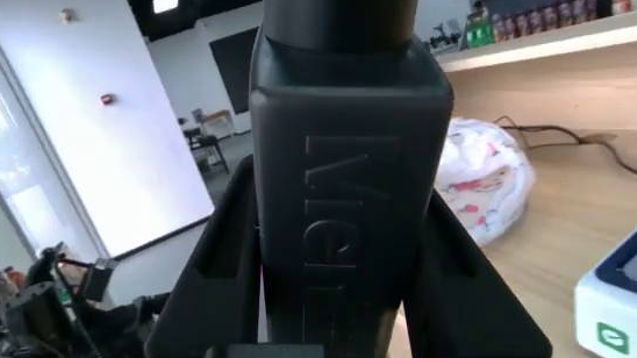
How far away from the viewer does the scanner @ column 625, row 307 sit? around 25.3cm
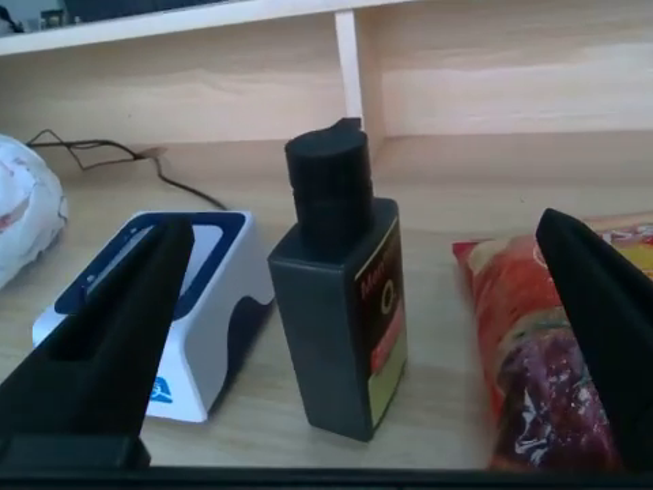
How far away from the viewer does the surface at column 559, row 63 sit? around 44.7cm
